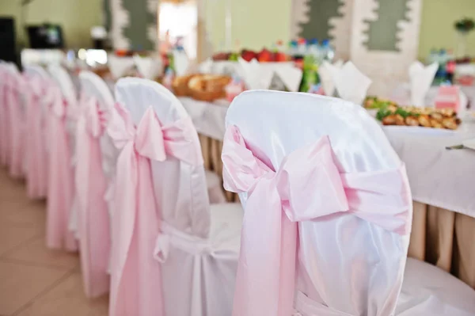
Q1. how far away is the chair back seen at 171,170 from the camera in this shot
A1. Around 182.7 centimetres.

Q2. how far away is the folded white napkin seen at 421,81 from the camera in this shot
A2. Around 270.7 centimetres.

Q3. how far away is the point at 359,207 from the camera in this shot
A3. Around 138.1 centimetres.

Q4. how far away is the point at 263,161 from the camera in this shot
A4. Around 152.8 centimetres.

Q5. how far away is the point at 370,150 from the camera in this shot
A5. Around 135.0 centimetres.

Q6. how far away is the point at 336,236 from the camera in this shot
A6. Around 143.6 centimetres.

